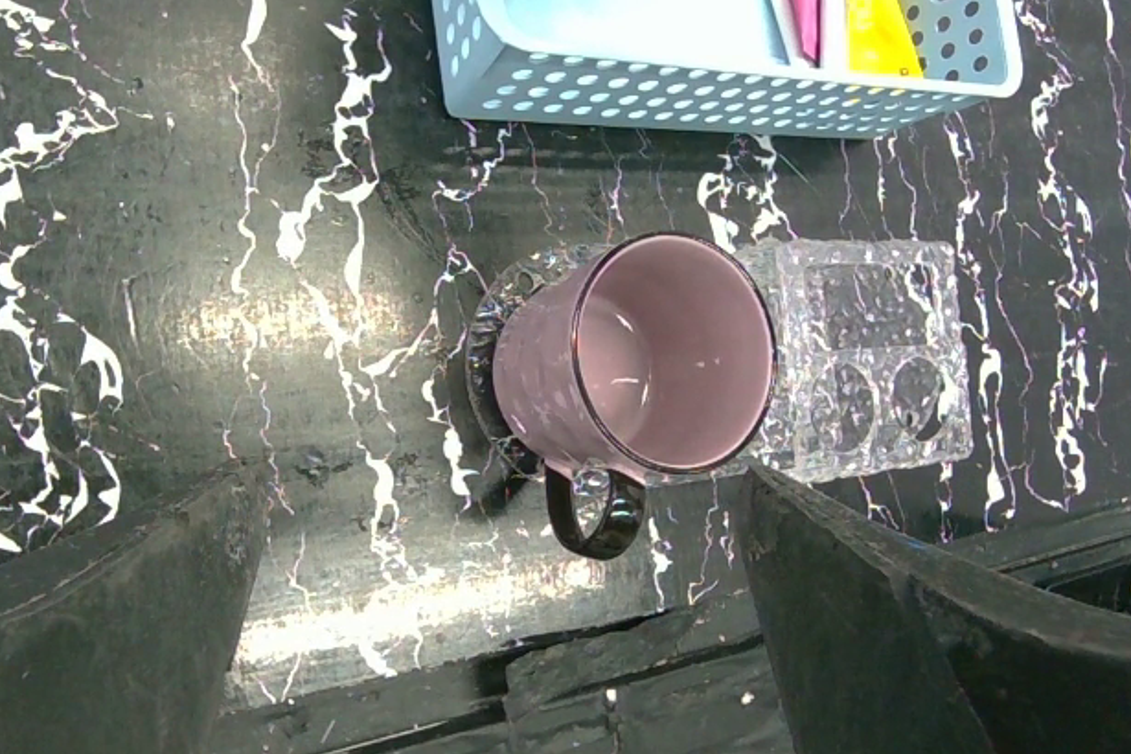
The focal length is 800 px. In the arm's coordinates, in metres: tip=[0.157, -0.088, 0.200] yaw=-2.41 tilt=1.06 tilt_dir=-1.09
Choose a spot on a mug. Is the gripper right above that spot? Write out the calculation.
Mug: pixel (637, 346)
Going straight down, the gripper lands at: (316, 485)
Offset right in the picture: about 0.145 m
Offset up in the picture: about 0.066 m
Picture right, in the arm's axes = (cos(yaw), sin(yaw)) = (cos(-2.41), sin(-2.41)) = (-0.744, -0.668)
Picture up, in the arm's axes = (-sin(yaw), cos(yaw)) = (0.668, -0.744)
Move = offset right * picture right + offset up * picture up = 0.145 * (-0.744, -0.668) + 0.066 * (0.668, -0.744) = (-0.064, -0.146) m
Target = tip + move = (0.157, -0.088) + (-0.064, -0.146) = (0.093, -0.234) m
Length of the move = sqrt((-0.064)^2 + (-0.146)^2) = 0.159 m
Lined up (within 0.02 m)? 0.159 >= 0.02, so no
